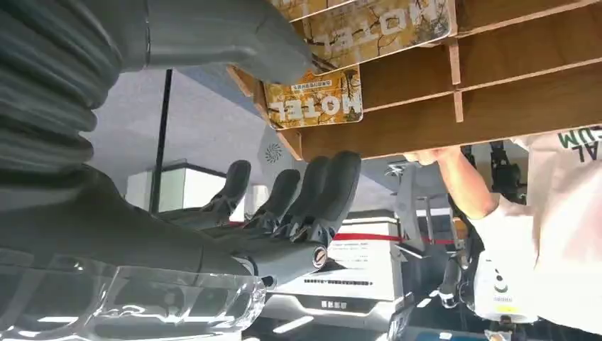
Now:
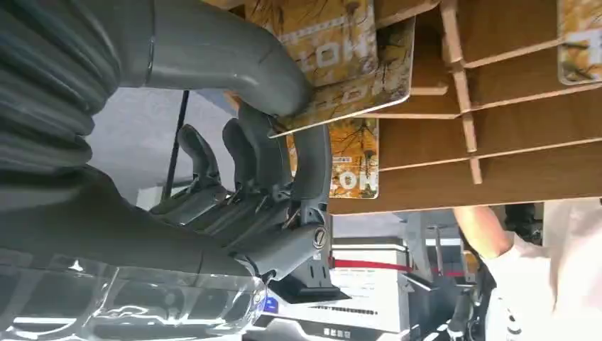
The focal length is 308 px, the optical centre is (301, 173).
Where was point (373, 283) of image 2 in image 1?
[367, 255]
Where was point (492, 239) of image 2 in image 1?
[478, 199]
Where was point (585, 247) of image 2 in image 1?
[566, 203]
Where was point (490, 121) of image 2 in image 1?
[472, 53]
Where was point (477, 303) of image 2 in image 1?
[465, 266]
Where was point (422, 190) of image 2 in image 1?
[406, 133]
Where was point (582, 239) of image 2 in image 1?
[563, 195]
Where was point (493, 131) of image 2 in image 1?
[475, 63]
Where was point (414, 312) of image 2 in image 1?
[407, 280]
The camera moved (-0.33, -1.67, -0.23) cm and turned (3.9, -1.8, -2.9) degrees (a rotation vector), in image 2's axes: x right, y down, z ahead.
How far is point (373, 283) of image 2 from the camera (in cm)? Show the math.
Match in image 1: (367, 255)
Lens distortion: small
Corrected for the turn = (367, 255) rotated by (-3.9, 1.8, 2.9) degrees = (374, 282)
Parallax in x = 374 - 373 = 1 px, too small to triangulate
Depth by eye ≈ 523.0 cm
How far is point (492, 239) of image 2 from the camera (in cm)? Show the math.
Match in image 1: (478, 199)
Lens distortion: small
Corrected for the turn = (478, 199) rotated by (-3.9, 1.8, 2.9) degrees = (491, 230)
Parallax in y = 230 - 239 = -9 px, too small to triangulate
Depth by eye ≈ 59.7 cm
